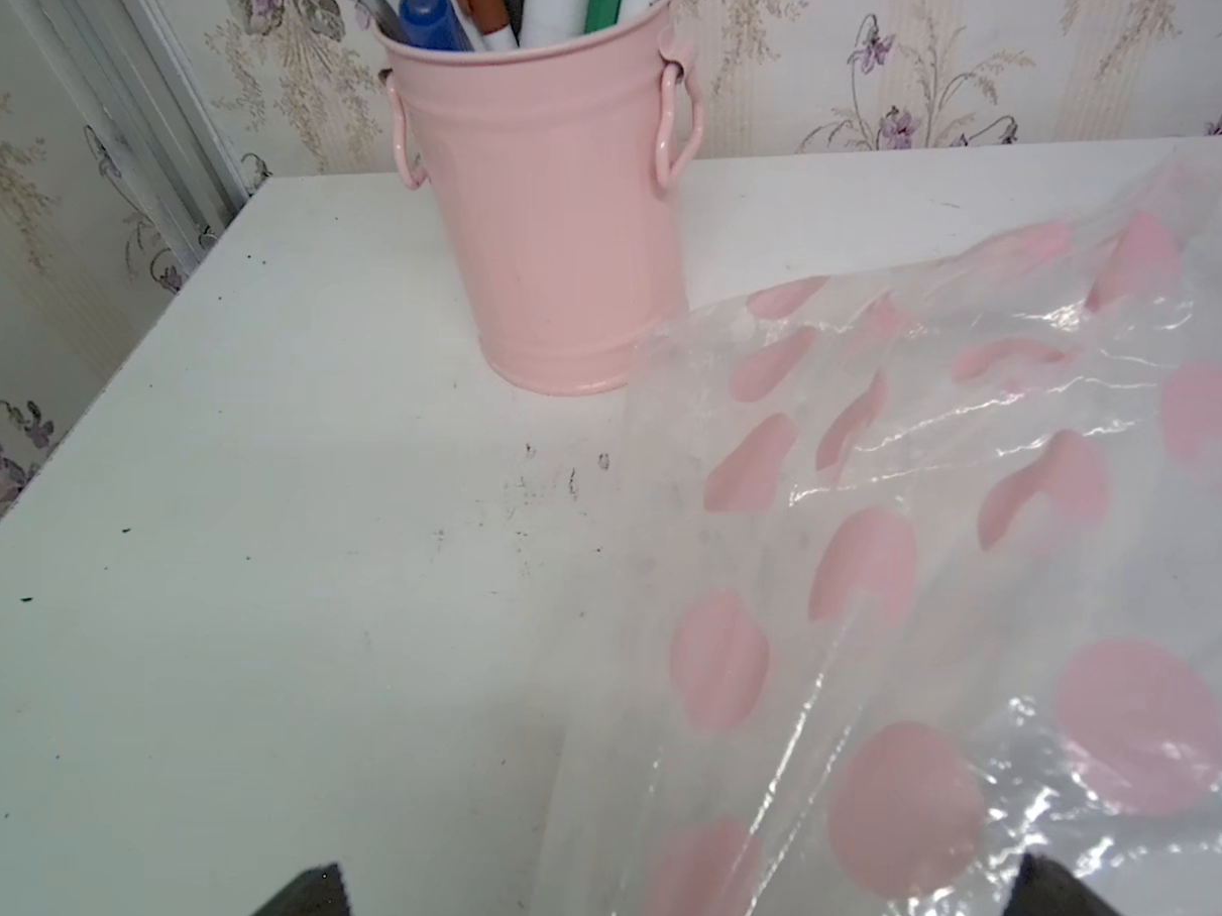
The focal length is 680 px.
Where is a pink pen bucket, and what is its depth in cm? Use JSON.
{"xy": [563, 222], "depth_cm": 21.6}
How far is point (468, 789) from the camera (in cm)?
18.0
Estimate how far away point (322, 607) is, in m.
0.22
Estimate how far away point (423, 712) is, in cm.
19.4
